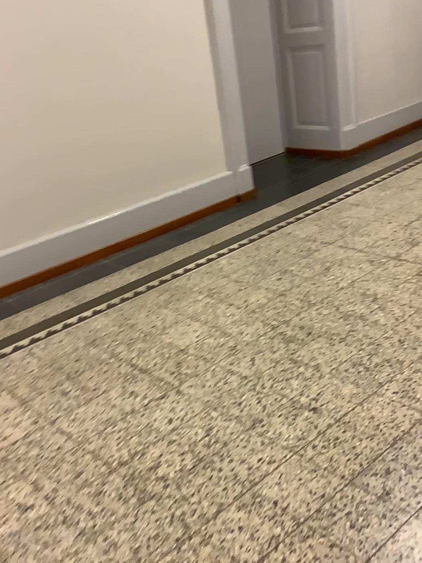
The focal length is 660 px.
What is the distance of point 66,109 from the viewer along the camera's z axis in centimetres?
359

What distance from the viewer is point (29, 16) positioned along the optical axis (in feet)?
10.9

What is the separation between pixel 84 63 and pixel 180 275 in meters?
1.30

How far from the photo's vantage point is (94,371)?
2636 mm

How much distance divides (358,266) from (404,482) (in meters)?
1.54

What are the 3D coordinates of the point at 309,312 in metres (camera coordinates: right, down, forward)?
(0.43, 0.14, 2.84)

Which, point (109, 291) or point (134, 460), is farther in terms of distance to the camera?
point (109, 291)

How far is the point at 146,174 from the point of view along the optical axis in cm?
404

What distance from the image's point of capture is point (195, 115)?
4.21 meters

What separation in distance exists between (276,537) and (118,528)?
1.42 ft

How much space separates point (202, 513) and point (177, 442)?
0.34 metres

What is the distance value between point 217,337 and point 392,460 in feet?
3.39

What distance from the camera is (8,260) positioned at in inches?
138

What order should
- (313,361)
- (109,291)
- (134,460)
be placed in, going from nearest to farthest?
1. (134,460)
2. (313,361)
3. (109,291)

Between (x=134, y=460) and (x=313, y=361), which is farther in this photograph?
(x=313, y=361)

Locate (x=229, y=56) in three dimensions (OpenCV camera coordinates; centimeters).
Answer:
(12, -147, 426)

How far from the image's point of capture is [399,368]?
2.35m

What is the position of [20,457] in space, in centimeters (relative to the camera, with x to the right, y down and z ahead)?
(-62, 58, 218)

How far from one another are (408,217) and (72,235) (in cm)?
192

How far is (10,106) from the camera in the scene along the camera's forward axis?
3378 mm

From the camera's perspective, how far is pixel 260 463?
197cm

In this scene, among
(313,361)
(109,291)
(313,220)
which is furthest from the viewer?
(313,220)
